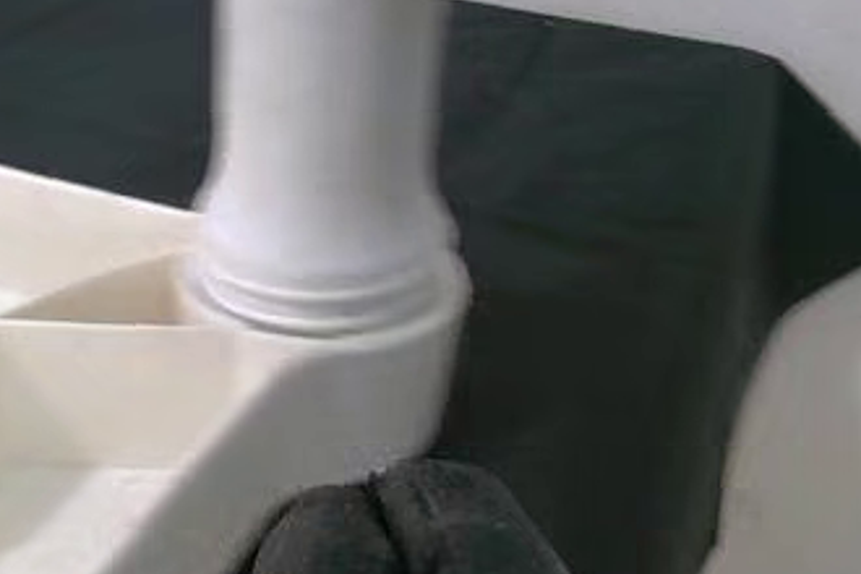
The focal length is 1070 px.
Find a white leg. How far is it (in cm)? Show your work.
Pixel: (330, 236)
Endpoints: (217, 87), (437, 87)
Size in pixels = 437 − 217 = 220 px
True size ≈ 4.7 cm
Depth = focal length × true size / size in pixels = 1070 × 4.7 / 220 = 22.9 cm
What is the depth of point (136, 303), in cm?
25.0
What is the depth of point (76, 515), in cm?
21.8
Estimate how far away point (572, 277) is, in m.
0.333
